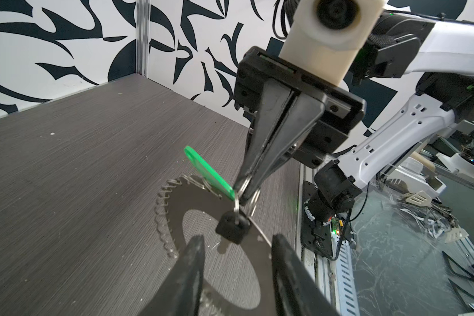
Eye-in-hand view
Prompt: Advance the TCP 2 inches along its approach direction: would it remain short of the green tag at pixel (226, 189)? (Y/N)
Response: N

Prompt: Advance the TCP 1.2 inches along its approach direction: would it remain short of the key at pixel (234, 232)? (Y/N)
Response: N

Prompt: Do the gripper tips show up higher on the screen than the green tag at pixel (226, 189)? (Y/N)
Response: N

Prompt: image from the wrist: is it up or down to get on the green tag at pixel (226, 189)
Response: Up

